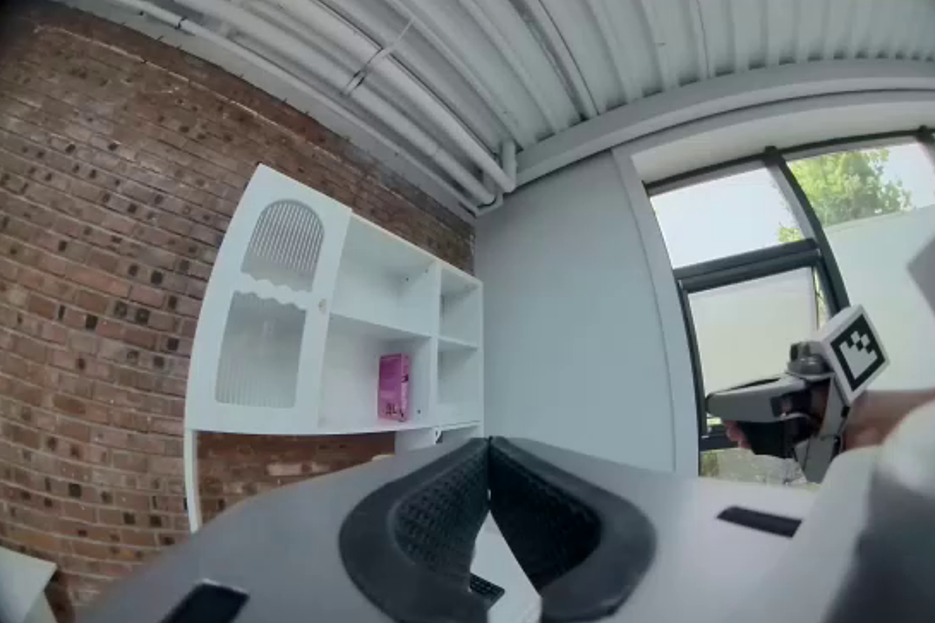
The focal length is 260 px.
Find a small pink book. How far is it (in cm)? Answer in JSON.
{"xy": [393, 388], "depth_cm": 89.5}
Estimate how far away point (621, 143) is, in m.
1.281
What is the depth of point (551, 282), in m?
1.383
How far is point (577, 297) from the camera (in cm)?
127.9
